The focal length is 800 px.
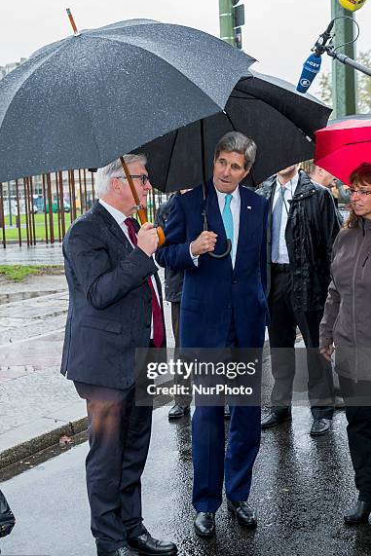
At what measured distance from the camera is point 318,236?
575 centimetres

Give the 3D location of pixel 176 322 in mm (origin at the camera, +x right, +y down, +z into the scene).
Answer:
(-73, 371, 6637)

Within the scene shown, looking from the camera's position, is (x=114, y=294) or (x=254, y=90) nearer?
(x=114, y=294)

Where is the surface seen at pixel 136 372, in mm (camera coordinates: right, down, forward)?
(-229, 443, 3765)

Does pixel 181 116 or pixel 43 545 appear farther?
pixel 43 545

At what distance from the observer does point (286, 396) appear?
619cm

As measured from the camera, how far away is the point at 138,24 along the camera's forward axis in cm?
363

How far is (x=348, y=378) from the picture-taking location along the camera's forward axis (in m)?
4.34

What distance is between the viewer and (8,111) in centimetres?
328

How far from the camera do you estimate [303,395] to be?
6.76 metres

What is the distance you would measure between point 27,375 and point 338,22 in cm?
544

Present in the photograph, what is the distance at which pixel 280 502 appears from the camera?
4.65m

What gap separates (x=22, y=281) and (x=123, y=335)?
1112 centimetres

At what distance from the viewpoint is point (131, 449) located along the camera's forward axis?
3964mm

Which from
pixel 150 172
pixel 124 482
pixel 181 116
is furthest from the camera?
pixel 150 172

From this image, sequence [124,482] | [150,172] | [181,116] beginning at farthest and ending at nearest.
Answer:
[150,172]
[124,482]
[181,116]

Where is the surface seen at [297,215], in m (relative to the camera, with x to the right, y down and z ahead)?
(0.80, -0.44, 5.73)

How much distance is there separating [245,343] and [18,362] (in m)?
4.24

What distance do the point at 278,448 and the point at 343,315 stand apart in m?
1.61

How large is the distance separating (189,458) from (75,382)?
197 centimetres

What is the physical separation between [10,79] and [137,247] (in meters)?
0.93

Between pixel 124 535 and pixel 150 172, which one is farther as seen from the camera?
pixel 150 172

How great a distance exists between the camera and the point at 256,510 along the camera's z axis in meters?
4.54
